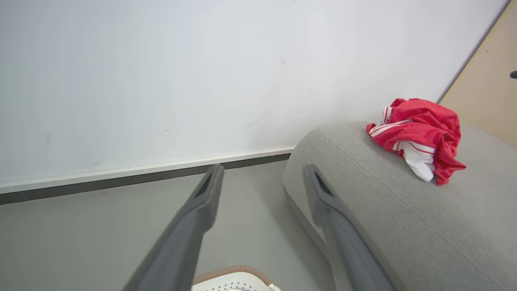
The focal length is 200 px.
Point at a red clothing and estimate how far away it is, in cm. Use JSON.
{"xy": [419, 122], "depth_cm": 42.5}
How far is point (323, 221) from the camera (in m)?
0.08
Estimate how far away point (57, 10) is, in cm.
33.8
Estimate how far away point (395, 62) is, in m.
0.86
